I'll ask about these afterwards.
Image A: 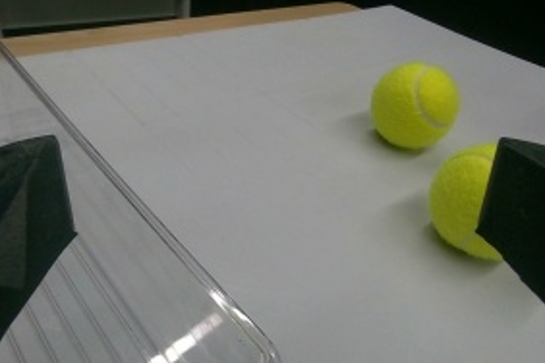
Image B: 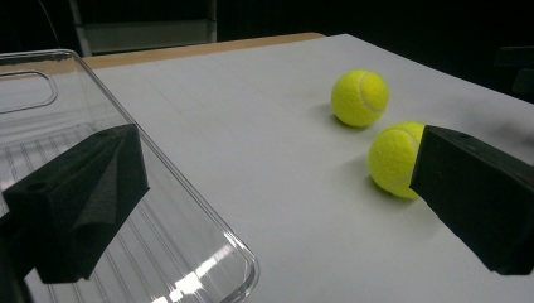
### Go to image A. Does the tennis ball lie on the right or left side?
Right

